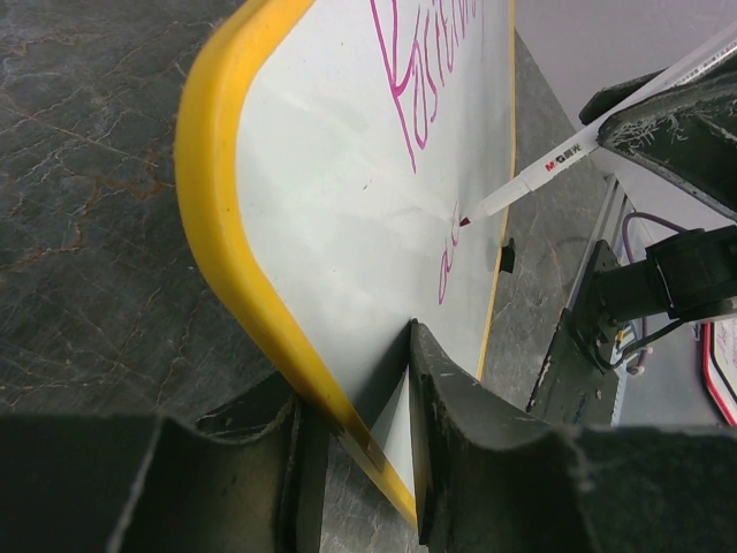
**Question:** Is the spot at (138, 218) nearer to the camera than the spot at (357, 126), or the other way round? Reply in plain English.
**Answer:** The spot at (357, 126) sits closer.

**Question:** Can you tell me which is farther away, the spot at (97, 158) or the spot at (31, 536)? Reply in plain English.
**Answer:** That's the spot at (97, 158).

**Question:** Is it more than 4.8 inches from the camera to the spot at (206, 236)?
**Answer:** no

